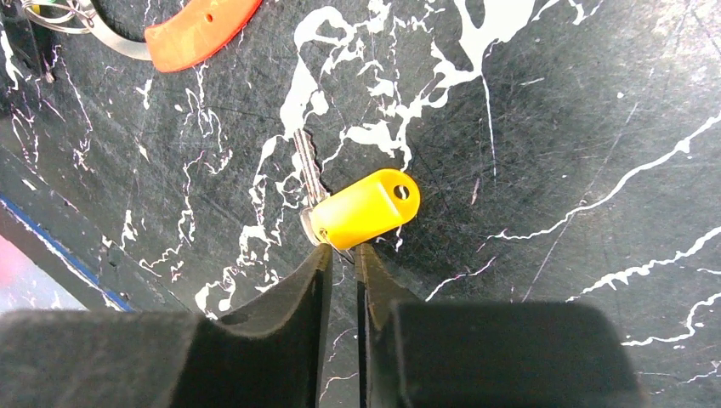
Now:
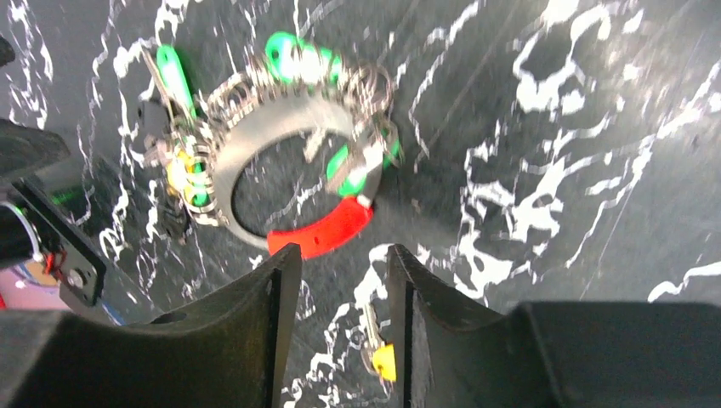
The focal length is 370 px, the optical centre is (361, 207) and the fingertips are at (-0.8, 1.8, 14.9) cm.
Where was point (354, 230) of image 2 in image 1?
out of view
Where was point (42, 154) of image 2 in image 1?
out of view
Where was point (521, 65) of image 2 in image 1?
out of view
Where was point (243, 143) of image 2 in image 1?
out of view
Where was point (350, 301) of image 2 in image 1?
[277, 133]
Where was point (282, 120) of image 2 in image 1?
out of view
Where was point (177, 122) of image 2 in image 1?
out of view
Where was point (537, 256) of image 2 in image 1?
out of view
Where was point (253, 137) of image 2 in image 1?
out of view
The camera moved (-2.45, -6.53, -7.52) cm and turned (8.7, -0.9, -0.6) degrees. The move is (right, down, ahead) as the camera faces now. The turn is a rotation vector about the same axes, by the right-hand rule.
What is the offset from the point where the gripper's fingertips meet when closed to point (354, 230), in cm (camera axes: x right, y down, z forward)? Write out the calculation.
Same point in image 1: out of view, so can't triangulate
Depth ~ 19.7 cm
Right of the camera = (x - centre x) * depth / focal length = (354 - 361) * 19.7 / 370 = -0.4 cm
Down from the camera = (y - centre y) * depth / focal length = (230 - 207) * 19.7 / 370 = 1.2 cm
Offset = (right, down, depth) - fingertips = (-0.4, 1.2, 19.7) - (-0.8, 1.8, 14.9) = (0.4, -0.6, 4.8) cm
Between the fingers? no
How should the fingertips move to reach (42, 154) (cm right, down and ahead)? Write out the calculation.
Same point in image 1: out of view, so can't triangulate
Depth ~ 15.9 cm
Right of the camera ~ -13.9 cm
Down from the camera ~ -2.3 cm
Offset = (right, down, depth) - fingertips = (-13.9, -2.3, 15.9) - (-0.8, 1.8, 14.9) = (-13.1, -4.1, 1.0) cm
Between the fingers? no
